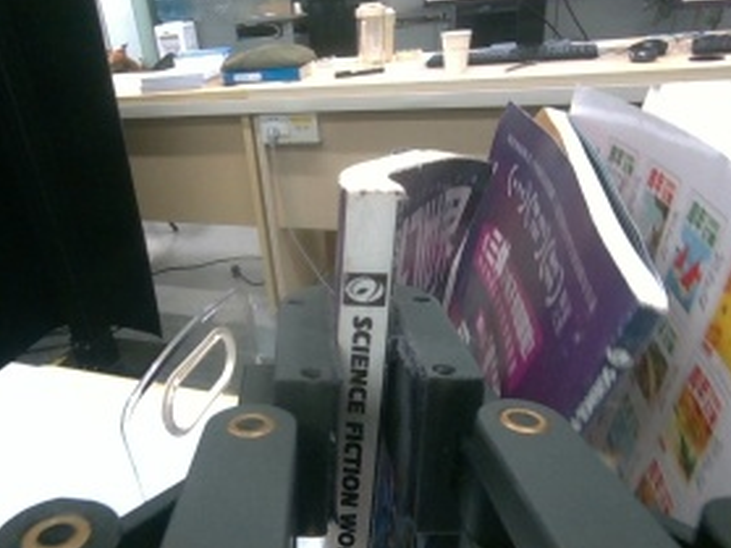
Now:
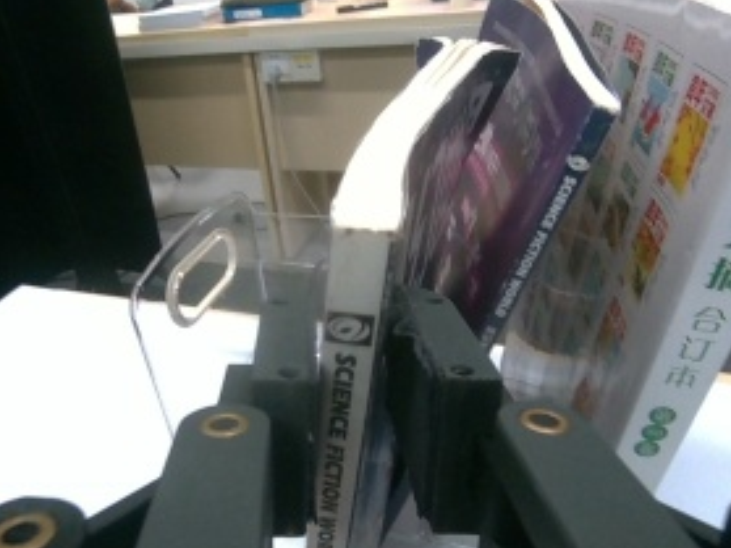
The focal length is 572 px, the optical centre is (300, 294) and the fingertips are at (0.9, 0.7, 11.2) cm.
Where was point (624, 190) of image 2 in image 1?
[659, 339]
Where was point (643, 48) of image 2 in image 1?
[673, 191]
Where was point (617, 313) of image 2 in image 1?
[658, 481]
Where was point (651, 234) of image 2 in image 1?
[698, 407]
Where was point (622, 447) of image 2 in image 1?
out of view
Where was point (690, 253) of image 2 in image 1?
out of view
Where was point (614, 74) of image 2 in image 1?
[637, 209]
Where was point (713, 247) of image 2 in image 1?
out of view
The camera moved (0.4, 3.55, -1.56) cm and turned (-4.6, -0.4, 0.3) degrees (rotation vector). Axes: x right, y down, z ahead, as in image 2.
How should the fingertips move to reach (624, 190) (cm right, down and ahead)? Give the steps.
In image 1: (659, 339)
Lens distortion: small
With the camera's turn undone = (659, 339) rotated by (4.6, 0.4, -0.3) degrees = (664, 291)
Parallax in y = 291 - 190 = 101 px
Pixels from centre = 291 - 294 = -3 px
Depth = (focal length × move down - pixels from centre × move ahead) / parallax = (572 × 3.55 - (-3) × (-1.56)) / 101 = (2030.6 - 4.68) / 101 = 2025.92 / 101 = 20.1 cm
Right of the camera = (x - centre x) × depth / focal length = (624 - 300) × 20.1 / 572 = 11.4 cm
Down from the camera = (y - centre y) × depth / focal length = (190 - 294) × 20.1 / 572 = -3.7 cm
From the fingertips = (right, down, depth) - fingertips = (11.4, -3.7, 20.1) - (0.9, 0.7, 11.2) = (10.5, -4.4, 8.9) cm
Would the fingertips close on that exact spot? no
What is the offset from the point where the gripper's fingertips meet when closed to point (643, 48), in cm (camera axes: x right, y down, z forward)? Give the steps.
In image 1: (673, 191)
Lens distortion: small
With the camera's turn undone = (673, 191) rotated by (4.6, 0.4, -0.3) degrees = (685, 140)
Parallax in y = 140 - 48 = 92 px
Pixels from centre = 140 - 294 = -154 px
Depth = (focal length × move down - pixels from centre × move ahead) / parallax = (572 × 3.55 - (-154) × (-1.56)) / 92 = (2030.6 - 240.24) / 92 = 1790.36 / 92 = 19.5 cm
Right of the camera ≈ 11.8 cm
Down from the camera ≈ -8.5 cm
From the fingertips = (right, down, depth) - fingertips = (11.8, -8.5, 19.5) - (0.9, 0.7, 11.2) = (10.9, -9.2, 8.3) cm
Would the fingertips close on that exact spot? no
